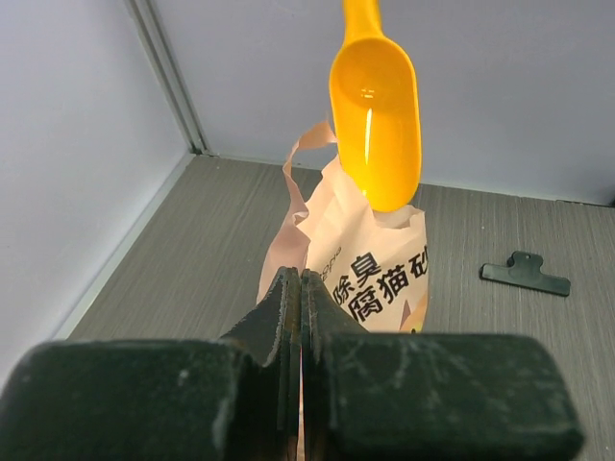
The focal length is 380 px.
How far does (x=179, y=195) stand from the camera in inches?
25.18

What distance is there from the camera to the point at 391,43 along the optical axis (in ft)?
0.77

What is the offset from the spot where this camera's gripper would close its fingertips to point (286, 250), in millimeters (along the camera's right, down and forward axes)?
(-8, -9, 49)

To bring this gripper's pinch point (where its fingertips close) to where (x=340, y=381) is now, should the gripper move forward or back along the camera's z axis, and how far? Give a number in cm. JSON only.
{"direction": "back", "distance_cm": 11.7}

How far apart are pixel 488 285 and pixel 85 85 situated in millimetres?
591

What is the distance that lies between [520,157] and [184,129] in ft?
1.89

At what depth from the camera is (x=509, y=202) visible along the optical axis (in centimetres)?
55.6

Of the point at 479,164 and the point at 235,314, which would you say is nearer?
the point at 235,314

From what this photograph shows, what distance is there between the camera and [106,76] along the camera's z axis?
0.53 m

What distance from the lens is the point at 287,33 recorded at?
0.53 metres

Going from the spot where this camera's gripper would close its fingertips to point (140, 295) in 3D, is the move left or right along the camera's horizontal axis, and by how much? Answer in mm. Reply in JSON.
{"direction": "left", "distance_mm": 229}

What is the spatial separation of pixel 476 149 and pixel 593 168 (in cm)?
16.9

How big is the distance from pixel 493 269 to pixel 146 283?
46.9 centimetres

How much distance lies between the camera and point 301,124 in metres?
0.64

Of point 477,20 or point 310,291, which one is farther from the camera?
point 477,20

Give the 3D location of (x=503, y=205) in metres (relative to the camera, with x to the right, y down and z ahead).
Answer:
(0.287, -0.041, 0.553)

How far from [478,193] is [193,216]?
1.461 feet

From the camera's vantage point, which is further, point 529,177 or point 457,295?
point 529,177

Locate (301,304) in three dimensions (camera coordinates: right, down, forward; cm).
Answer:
(-0.2, 2.0, 10.7)

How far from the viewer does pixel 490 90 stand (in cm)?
50.7

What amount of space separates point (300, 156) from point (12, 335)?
48.7 centimetres

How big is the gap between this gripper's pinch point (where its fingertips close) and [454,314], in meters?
0.36

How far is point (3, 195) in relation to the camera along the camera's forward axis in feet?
1.39

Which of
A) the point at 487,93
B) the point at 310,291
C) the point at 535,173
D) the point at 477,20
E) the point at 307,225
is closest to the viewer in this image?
the point at 310,291

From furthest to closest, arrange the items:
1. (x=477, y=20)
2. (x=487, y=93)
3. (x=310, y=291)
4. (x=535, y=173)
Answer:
(x=535, y=173) → (x=487, y=93) → (x=477, y=20) → (x=310, y=291)

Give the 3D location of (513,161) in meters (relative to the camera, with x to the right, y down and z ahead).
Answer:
(0.315, -0.109, 0.575)

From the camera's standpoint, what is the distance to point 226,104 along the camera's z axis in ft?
2.15
